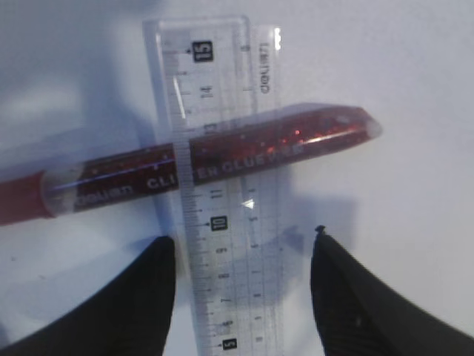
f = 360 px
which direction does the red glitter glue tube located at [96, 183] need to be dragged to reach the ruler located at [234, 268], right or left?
right
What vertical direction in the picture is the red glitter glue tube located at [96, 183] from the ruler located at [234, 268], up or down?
up
